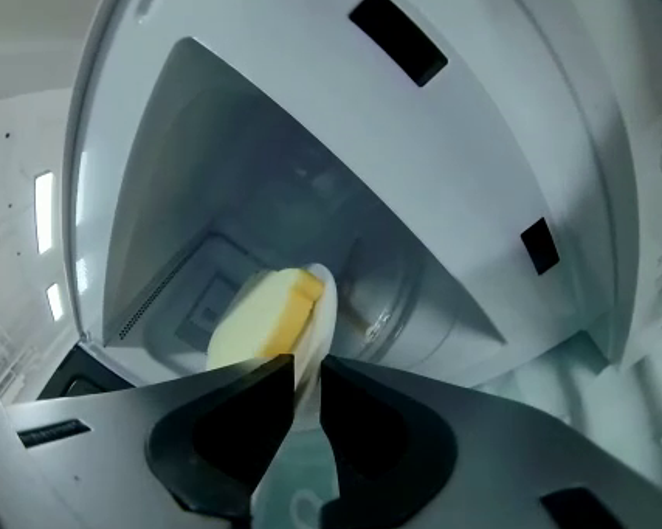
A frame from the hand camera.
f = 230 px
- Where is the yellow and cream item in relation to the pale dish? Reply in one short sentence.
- It is on the pale dish.
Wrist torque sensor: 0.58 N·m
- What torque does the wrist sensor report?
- 0.58 N·m
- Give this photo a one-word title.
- Loading
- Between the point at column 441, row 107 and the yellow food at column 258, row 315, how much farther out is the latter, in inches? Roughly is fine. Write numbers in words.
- four inches
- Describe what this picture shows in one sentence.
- A gripper with black fingertips holds a pale dish carrying a yellow and cream block in front of the open cavity of a white appliance.
